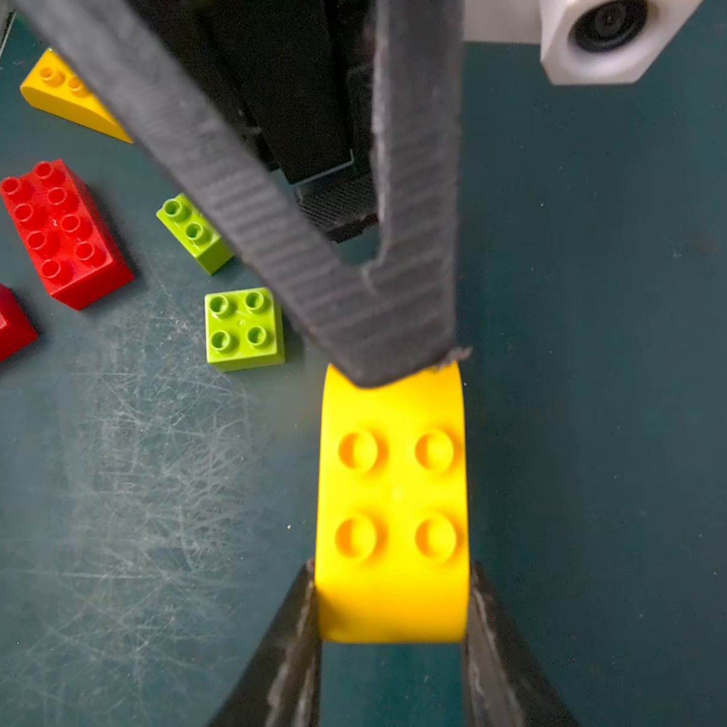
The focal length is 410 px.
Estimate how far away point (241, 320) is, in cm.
19.7
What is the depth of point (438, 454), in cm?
9.1
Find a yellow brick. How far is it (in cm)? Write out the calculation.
Location: (394, 511)
Endpoints: (318, 505), (466, 503)
Apparent span = sqrt((466 - 318)^2 + (505 - 503)^2) = 148 px
Actual span ≈ 3.2 cm
Distance from the camera = focal length * actual span / apparent span = 410 * 3.2 / 148 = 8.9 cm
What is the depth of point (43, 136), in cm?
24.0
